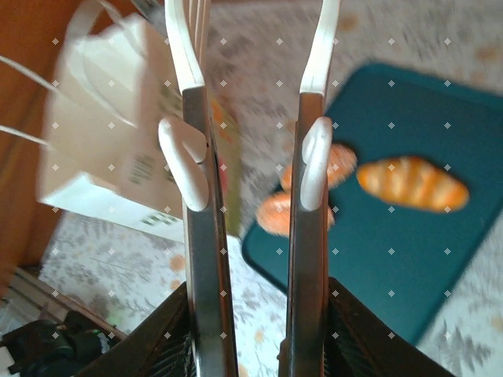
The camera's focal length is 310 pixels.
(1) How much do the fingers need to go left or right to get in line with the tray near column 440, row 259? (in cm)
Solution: 23.2 cm to the right
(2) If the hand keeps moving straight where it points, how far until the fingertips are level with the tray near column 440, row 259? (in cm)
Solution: 22.9 cm
